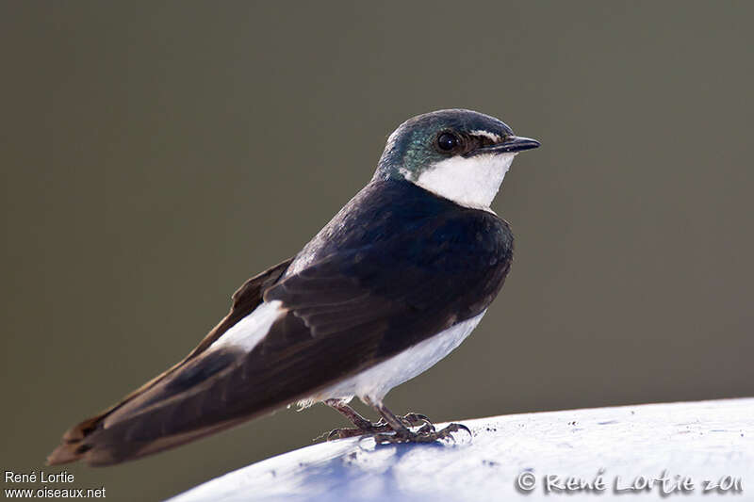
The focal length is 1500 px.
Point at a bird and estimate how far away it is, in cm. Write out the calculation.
Position in the image: (345, 304)
Edges: (47, 462), (537, 146)
Span in the image = √((537 − 47)² + (462 − 146)²) = 583 px
Real span ≈ 12.3 cm
Depth = focal length × real span / span in the image = 1500 × 12.3 / 583 = 31.6 cm
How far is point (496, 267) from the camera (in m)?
0.335
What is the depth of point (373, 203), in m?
0.342
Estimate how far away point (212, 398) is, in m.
0.283
